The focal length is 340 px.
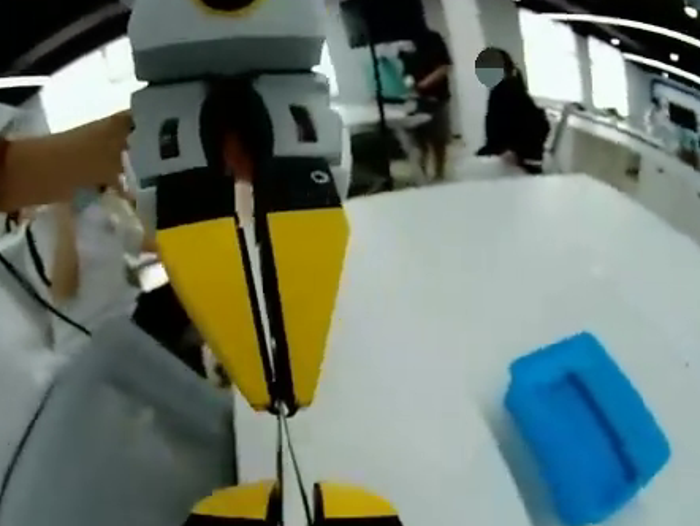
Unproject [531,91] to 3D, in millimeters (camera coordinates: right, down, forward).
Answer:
(2478, -2351, 3595)

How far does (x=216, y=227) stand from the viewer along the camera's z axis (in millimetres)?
102

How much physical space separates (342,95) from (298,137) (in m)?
4.461

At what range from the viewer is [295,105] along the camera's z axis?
0.416 feet

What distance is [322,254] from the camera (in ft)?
0.370

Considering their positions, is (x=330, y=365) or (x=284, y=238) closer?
(x=284, y=238)

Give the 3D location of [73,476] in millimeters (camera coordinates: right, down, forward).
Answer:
(-193, 146, 141)

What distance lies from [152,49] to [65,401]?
0.799 ft

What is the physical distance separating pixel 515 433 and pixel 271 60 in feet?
1.110

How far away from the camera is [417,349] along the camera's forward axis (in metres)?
0.370

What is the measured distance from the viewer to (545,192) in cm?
77.1

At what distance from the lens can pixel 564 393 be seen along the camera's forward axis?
287mm

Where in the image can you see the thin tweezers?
(285, 460)

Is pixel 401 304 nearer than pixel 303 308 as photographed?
No

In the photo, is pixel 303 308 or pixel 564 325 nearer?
pixel 303 308

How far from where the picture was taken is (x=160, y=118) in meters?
0.107

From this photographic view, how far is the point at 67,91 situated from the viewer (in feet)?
8.978

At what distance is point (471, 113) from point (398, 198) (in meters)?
3.643
